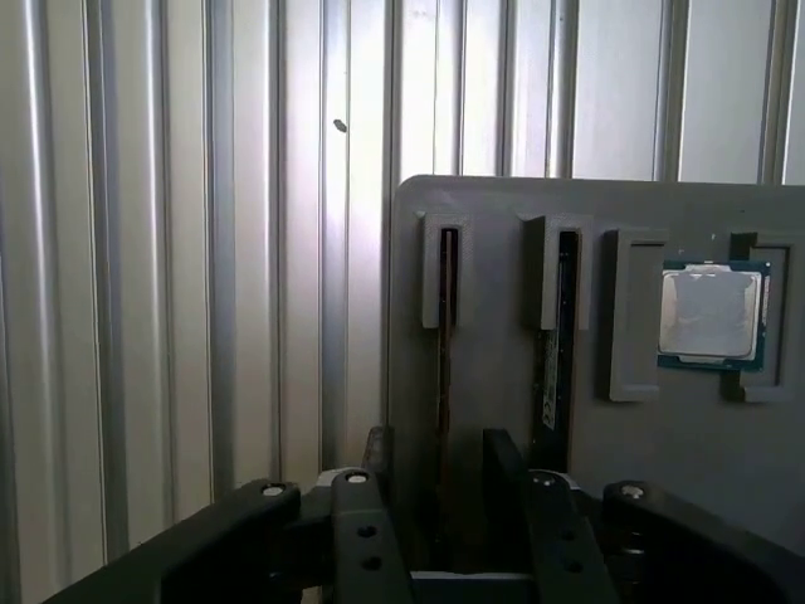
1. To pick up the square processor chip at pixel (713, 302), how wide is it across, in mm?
33
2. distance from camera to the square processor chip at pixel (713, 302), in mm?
165
